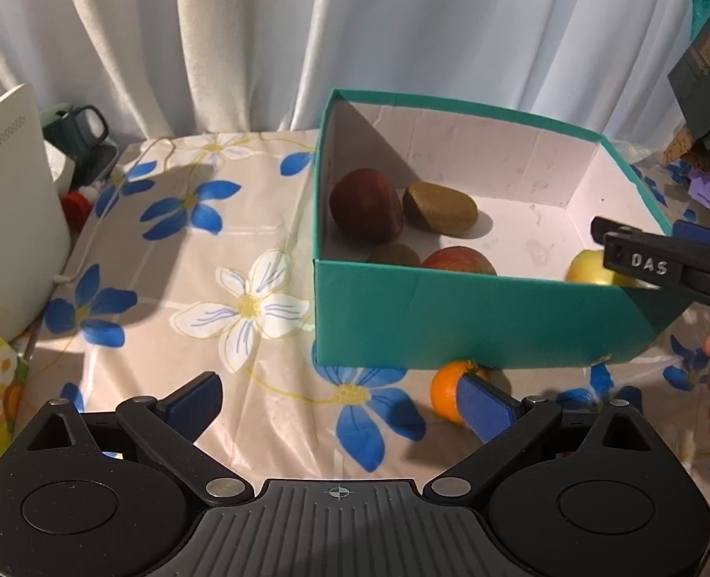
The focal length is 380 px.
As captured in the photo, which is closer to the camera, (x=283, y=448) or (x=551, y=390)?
(x=283, y=448)

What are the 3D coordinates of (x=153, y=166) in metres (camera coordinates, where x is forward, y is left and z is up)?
(0.390, 0.237, 0.144)

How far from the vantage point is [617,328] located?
8.71 inches

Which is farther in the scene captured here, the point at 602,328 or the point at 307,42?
the point at 307,42

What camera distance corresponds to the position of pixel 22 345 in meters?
0.243

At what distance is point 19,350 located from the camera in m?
0.239

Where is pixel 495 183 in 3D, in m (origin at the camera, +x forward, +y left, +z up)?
(0.376, -0.150, 0.110)

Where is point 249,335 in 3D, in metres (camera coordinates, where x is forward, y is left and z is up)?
(0.269, 0.076, -0.034)

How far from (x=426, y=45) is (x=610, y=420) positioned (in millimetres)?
445

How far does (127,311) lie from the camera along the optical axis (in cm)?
27.2

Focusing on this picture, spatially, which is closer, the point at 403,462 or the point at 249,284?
the point at 403,462

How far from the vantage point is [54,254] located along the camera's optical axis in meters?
0.282

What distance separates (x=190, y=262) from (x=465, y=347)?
0.232 meters

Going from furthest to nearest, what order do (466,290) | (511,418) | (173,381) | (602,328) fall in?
(173,381), (602,328), (466,290), (511,418)

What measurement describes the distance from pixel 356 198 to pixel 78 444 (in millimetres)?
256

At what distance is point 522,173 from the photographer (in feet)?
1.195

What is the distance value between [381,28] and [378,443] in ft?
1.327

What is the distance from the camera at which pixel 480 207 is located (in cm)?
37.8

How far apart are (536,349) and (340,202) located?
0.182m

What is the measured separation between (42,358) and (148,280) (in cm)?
12.1

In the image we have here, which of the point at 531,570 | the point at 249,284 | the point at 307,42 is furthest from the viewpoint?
the point at 307,42

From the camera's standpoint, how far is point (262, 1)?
301 mm

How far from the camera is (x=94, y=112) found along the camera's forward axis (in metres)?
0.375
